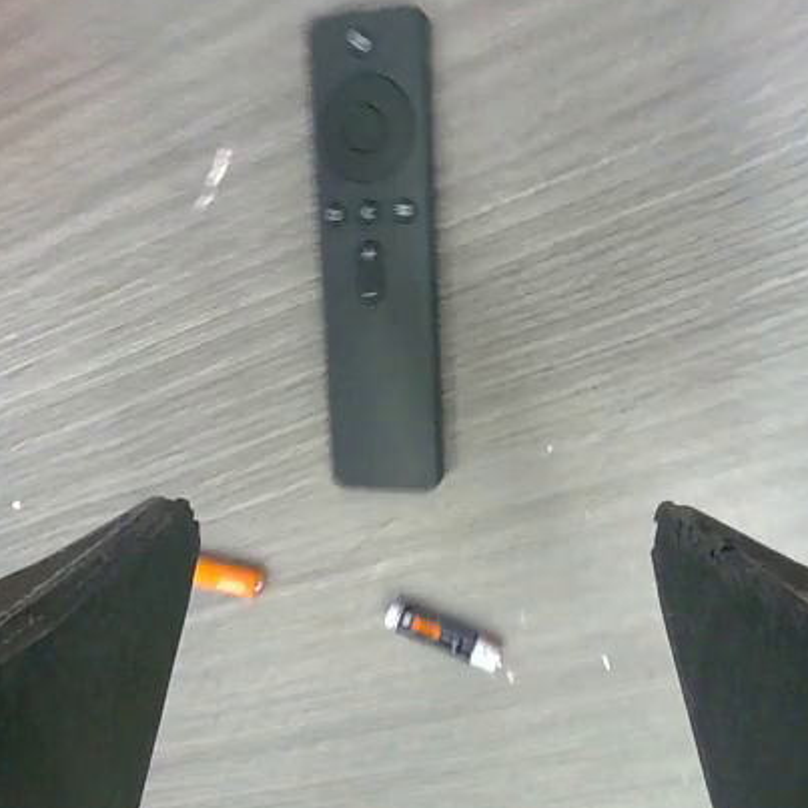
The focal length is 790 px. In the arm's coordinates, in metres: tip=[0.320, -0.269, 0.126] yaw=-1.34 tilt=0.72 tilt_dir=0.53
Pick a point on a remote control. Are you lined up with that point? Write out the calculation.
Remote control: pixel (371, 69)
Spot straight below the gripper: (515, 416)
Error right in the picture ≈ -0.042 m
Error up in the picture ≈ 0.105 m
Picture right, in the arm's axes = (cos(yaw), sin(yaw)) = (cos(-1.34), sin(-1.34)) = (0.229, -0.973)
Picture up, in the arm's axes = (-sin(yaw), cos(yaw)) = (0.973, 0.229)
Move = error right × picture right + error up × picture up = -0.042 × (0.229, -0.973) + 0.105 × (0.973, 0.229) = (0.093, 0.065) m
New position = tip + move = (0.320, -0.269) + (0.093, 0.065) = (0.413, -0.204) m
Length of the move = √(0.093² + 0.065²) = 0.113 m
Lined up (within 0.02 m)? 0.113 ≥ 0.02, so no
